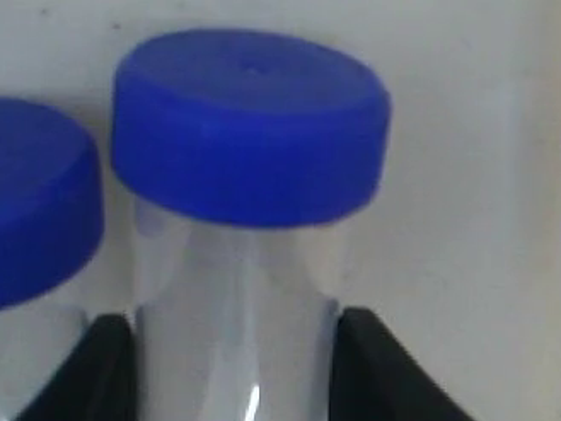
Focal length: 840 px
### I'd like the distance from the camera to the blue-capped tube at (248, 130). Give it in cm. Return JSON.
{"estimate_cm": 8.6}

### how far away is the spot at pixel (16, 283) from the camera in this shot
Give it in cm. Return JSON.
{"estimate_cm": 9.4}

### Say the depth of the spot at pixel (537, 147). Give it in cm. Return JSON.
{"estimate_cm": 12.5}

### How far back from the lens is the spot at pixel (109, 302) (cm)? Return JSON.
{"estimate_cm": 13.3}

